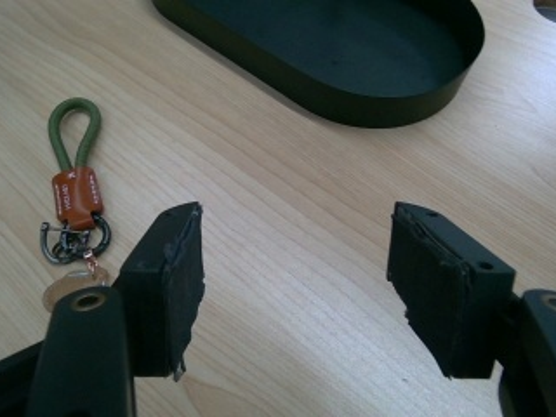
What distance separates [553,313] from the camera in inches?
2.54

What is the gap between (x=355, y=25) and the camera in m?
0.31

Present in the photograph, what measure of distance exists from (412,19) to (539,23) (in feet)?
0.34

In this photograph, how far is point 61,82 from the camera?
27.6 centimetres

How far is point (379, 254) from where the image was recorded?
216mm

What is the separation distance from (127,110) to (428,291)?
0.805 ft

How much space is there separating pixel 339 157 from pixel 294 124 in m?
0.04

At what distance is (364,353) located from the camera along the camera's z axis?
0.626 feet

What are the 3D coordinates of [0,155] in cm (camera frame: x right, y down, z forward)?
(-18.5, -3.5, 24.3)

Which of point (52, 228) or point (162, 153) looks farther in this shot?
point (162, 153)

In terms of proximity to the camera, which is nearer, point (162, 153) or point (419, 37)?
point (162, 153)

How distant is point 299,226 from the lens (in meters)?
0.22

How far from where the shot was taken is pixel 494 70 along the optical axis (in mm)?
291

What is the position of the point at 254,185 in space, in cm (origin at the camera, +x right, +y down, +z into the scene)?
(-1.5, -1.5, 23.7)

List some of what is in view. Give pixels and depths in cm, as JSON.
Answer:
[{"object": "tray", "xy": [381, 105], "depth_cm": 24.0}, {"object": "keychain", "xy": [75, 197], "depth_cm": 21.6}]

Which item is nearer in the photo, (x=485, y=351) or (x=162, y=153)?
(x=485, y=351)

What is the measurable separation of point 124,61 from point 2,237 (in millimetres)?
156

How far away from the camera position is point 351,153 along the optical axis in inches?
9.84
